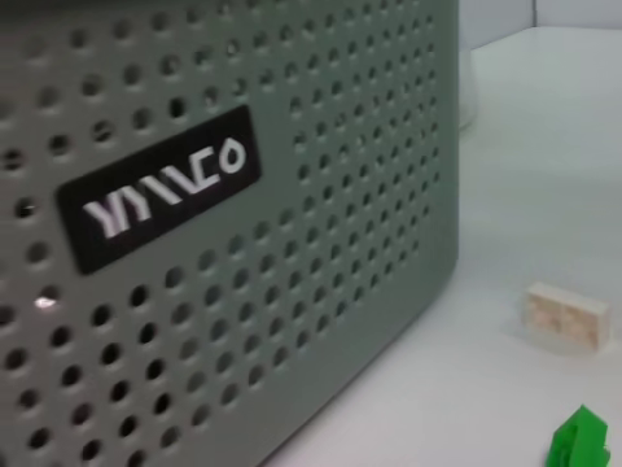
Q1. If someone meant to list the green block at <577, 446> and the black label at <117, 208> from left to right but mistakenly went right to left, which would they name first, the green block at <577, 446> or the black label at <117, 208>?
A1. The green block.

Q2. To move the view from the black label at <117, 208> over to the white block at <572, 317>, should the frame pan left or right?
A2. Right.

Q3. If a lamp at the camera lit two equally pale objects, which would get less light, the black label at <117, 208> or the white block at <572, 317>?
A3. The white block.

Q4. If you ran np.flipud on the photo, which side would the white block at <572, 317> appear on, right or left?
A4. Right.

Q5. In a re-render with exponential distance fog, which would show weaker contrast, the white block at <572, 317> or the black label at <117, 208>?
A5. The white block.

